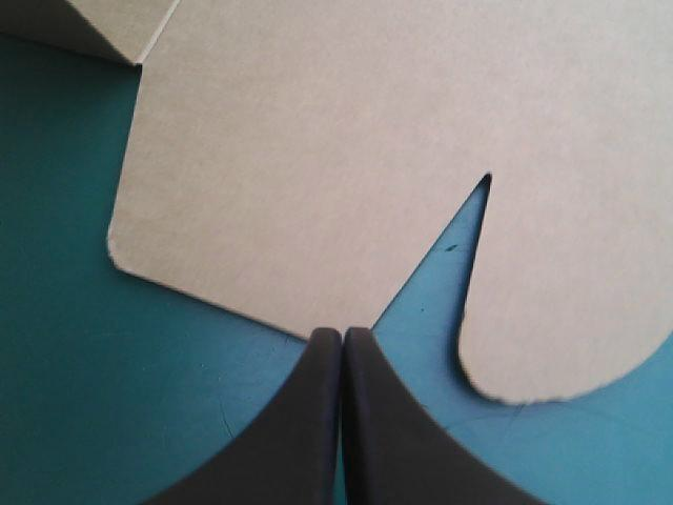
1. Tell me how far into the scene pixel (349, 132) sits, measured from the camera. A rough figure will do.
25 cm
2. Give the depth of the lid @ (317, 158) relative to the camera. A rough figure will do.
25 cm
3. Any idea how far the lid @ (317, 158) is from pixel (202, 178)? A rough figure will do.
5 cm
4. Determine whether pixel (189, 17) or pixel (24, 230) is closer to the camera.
pixel (24, 230)
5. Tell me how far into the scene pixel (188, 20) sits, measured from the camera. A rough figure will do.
27 cm
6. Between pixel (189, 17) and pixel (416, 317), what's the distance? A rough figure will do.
19 cm
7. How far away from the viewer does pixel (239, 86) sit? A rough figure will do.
26 cm
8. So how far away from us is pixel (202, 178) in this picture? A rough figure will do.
24 cm
